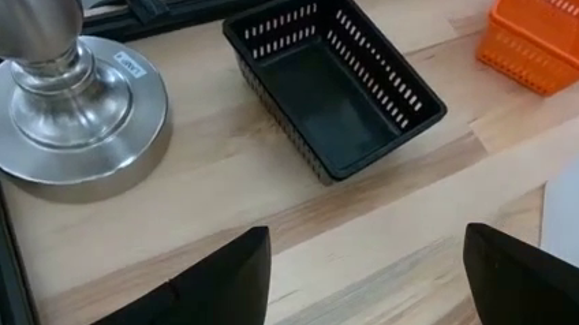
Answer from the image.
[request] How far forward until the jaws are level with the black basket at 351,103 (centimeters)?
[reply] 30.0 centimeters
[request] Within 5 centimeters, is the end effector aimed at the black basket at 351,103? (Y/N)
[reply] Y
